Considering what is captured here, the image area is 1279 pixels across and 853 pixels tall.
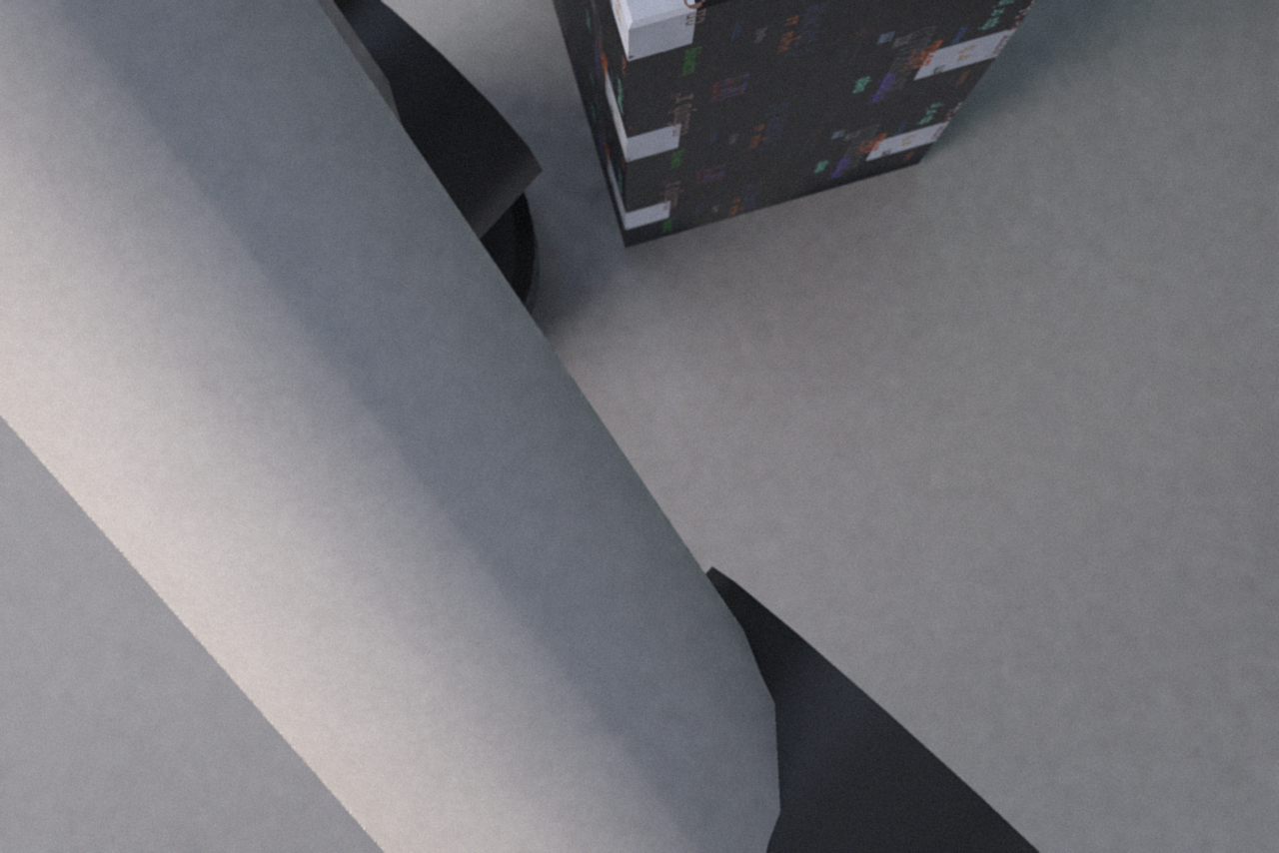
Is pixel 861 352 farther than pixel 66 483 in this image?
Yes

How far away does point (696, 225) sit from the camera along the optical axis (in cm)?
47.9

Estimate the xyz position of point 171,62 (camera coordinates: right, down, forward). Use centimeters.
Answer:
(-3.5, -2.7, 15.2)

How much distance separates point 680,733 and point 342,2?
206mm

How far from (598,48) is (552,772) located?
8.24 inches

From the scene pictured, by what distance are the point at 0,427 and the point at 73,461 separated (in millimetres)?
327

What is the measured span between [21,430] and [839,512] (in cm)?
32.6

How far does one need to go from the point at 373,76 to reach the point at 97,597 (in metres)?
0.187

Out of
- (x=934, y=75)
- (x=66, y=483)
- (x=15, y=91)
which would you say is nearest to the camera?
(x=15, y=91)

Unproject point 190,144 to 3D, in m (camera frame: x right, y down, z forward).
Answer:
(-0.034, -0.021, 0.153)

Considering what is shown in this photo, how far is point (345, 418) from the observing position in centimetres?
16.5

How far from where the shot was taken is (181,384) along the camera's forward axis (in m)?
0.159

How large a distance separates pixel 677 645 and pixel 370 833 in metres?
0.037

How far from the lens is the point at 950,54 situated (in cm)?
37.0

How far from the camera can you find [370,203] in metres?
0.165

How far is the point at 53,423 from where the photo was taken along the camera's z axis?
16.5 cm

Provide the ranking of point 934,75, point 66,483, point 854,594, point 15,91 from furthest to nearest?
point 854,594 > point 934,75 > point 66,483 > point 15,91

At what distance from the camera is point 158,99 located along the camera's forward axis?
151 millimetres

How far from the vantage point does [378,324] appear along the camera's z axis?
165mm

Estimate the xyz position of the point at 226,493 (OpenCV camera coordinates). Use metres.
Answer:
(-0.034, 0.006, 0.166)

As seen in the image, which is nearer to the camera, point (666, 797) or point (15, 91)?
point (15, 91)

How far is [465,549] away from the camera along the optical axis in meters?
0.173
